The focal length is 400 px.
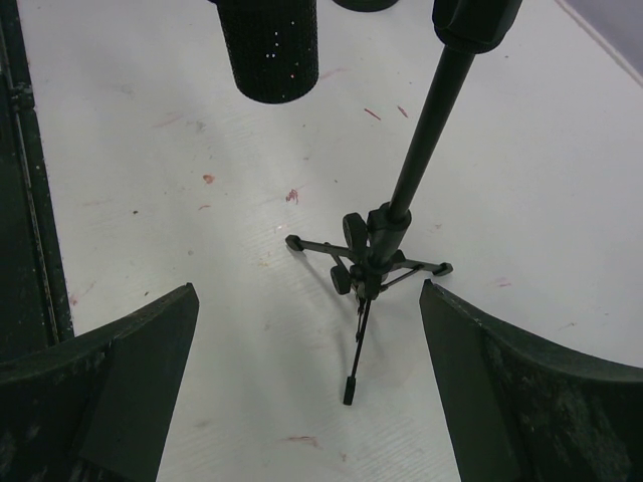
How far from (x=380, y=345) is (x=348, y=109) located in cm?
27.5

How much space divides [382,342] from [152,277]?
22.3cm

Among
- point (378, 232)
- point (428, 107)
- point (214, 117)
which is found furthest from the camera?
point (214, 117)

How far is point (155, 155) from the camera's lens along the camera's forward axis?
43.1 centimetres

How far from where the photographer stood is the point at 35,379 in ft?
0.222

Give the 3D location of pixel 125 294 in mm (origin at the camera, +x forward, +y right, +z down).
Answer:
(364, -185, 48)

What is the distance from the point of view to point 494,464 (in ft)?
0.288

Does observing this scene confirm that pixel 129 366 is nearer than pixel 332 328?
Yes

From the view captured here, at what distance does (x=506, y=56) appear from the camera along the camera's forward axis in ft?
1.684

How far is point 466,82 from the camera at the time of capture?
0.491 m

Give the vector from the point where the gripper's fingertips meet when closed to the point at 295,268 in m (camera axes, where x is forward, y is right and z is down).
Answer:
(0.231, -0.021, 0.005)

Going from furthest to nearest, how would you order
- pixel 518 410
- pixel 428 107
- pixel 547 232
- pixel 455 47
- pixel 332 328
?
pixel 547 232 > pixel 332 328 > pixel 428 107 > pixel 455 47 > pixel 518 410

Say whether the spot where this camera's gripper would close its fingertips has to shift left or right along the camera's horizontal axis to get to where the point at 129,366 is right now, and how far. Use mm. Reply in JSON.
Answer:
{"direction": "left", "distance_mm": 42}

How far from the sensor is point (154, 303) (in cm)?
12.4

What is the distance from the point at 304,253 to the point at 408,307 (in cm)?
11.1

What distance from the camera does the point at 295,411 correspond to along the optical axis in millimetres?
327

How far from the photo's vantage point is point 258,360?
0.343 metres

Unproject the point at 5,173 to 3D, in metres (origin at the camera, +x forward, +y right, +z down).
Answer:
(0.416, -0.340, -0.075)

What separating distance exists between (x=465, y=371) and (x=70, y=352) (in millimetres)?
96

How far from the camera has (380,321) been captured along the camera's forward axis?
361mm

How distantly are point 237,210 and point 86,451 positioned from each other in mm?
336

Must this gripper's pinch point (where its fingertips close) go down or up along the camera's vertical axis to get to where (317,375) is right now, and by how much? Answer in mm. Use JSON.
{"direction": "down", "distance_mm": 94}

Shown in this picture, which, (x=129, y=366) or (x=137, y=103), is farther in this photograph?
(x=137, y=103)

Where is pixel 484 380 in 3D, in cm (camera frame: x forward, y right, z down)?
(9.3, 3.8, 3.2)

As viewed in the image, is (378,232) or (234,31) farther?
(378,232)

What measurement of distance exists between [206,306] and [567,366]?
33.0 cm

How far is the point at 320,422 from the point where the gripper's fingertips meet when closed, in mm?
217
